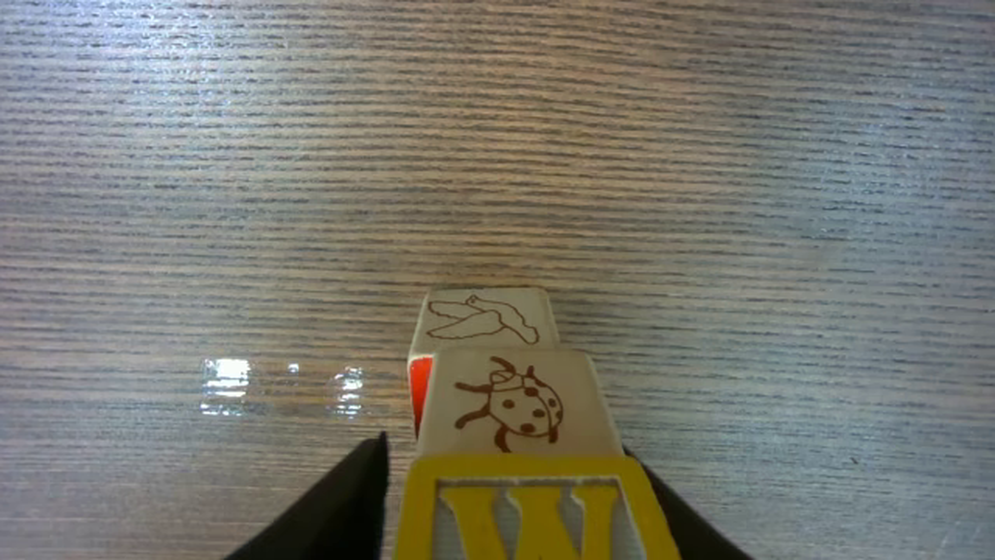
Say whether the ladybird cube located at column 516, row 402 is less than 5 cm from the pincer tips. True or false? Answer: true
